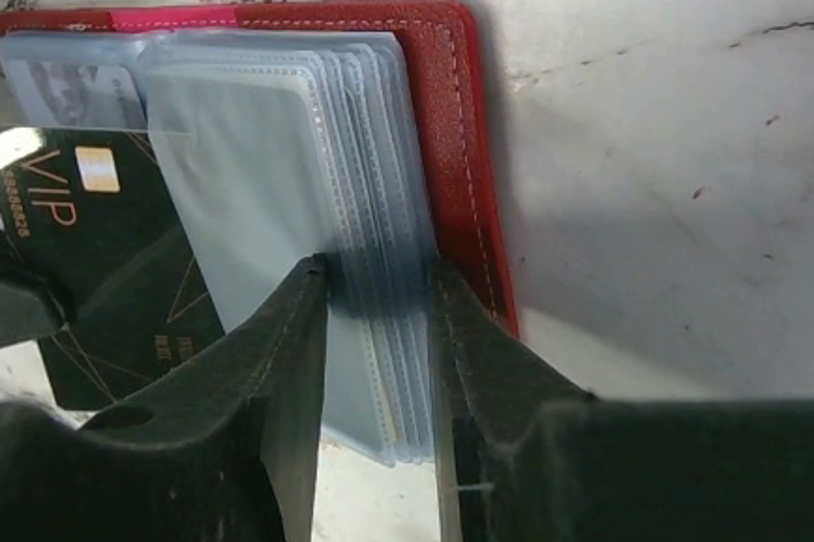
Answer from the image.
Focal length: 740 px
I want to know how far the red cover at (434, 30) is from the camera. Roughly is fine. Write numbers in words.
Thirteen centimetres.

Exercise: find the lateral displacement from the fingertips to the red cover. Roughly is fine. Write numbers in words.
Right by one centimetre.

